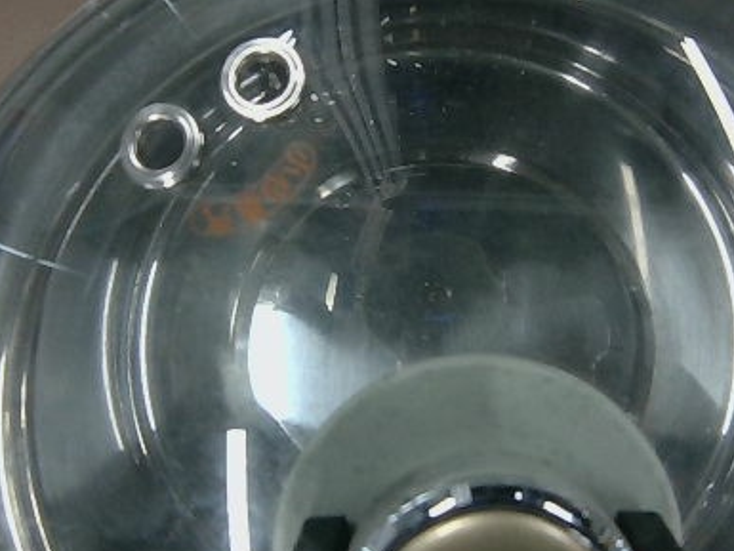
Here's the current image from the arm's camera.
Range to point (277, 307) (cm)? About 24 cm
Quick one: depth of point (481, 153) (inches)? About 9 in
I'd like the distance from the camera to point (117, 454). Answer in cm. About 22 cm
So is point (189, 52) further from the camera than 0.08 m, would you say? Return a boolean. True
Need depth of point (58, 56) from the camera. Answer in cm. About 17 cm
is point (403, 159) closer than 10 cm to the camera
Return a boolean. False
